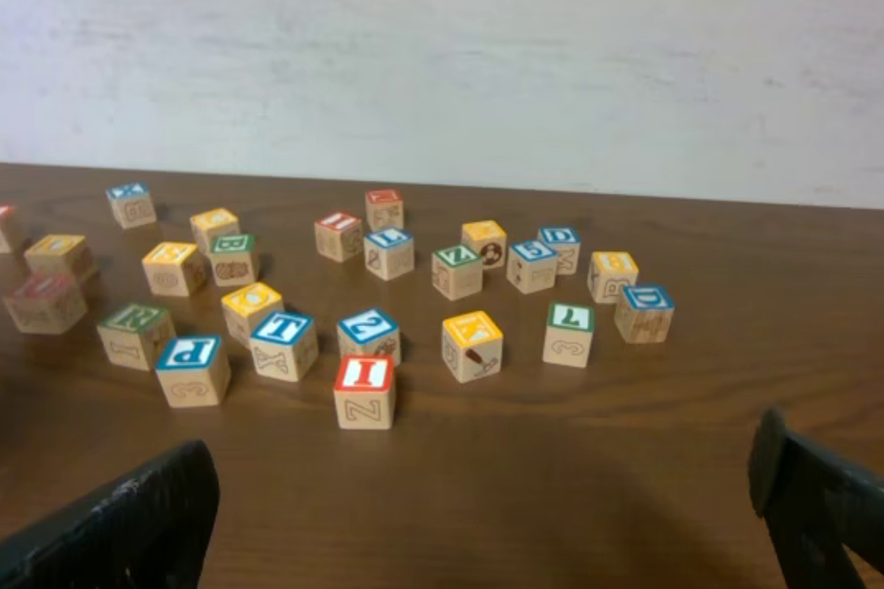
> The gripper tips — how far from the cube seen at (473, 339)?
Distance from the claw tips to the cube seen at (473, 339) is estimated at 234mm.
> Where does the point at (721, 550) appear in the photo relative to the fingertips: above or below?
In the photo, the point at (721, 550) is below the fingertips.
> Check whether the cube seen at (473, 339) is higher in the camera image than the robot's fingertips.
Yes.
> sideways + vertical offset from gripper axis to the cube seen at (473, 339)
The alignment correction needed for the cube seen at (473, 339) in the gripper's own frame is 4mm left and 93mm down.
